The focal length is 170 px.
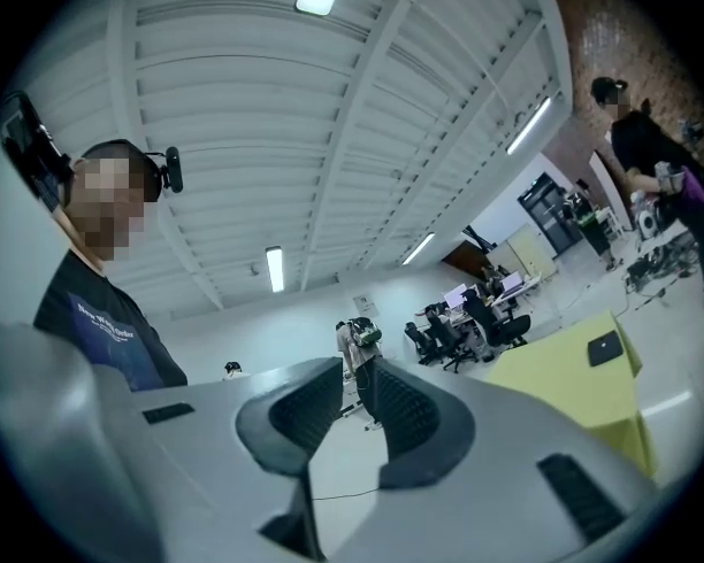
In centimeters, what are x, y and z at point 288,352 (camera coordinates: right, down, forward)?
(-127.8, 142.2, 324.6)

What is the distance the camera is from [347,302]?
4.099 meters

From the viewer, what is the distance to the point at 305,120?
120.6cm

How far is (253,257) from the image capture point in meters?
2.578

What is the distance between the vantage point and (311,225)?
2.412m

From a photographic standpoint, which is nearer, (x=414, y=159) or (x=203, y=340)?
(x=414, y=159)

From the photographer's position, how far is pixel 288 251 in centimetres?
282.0

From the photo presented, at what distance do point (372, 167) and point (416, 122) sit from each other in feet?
2.579

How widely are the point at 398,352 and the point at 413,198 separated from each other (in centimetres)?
332.3

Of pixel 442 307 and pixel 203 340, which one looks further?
pixel 442 307

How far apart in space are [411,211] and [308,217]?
2.066 m

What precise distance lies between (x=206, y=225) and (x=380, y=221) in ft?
9.004

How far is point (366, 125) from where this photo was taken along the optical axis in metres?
1.446

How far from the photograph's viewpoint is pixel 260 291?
3.483 meters

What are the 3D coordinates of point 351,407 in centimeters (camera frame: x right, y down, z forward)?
(-1.3, 258.4, 312.7)

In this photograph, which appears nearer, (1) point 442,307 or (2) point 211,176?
(2) point 211,176

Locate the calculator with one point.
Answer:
[605,347]

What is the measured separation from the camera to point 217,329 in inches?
117.42
